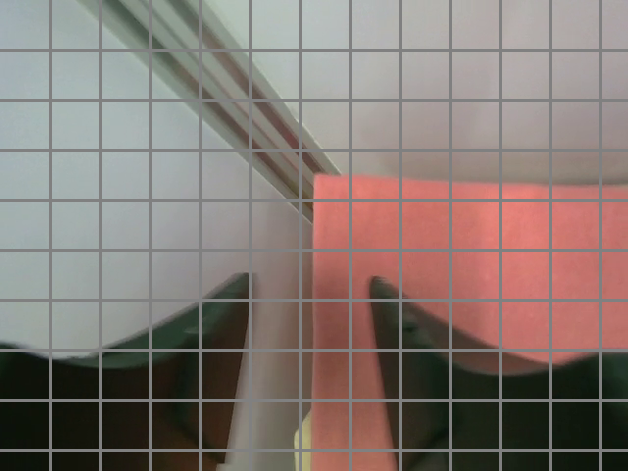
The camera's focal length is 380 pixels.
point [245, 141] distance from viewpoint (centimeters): 22.9
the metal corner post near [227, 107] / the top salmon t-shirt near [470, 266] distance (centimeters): 14.9
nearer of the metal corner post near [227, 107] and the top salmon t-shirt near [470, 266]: top salmon t-shirt
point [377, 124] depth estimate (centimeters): 22.9
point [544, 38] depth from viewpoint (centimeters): 16.0
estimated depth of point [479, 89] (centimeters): 19.1
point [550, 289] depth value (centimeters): 16.5
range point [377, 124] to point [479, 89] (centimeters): 5.9
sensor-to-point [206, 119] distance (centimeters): 20.9
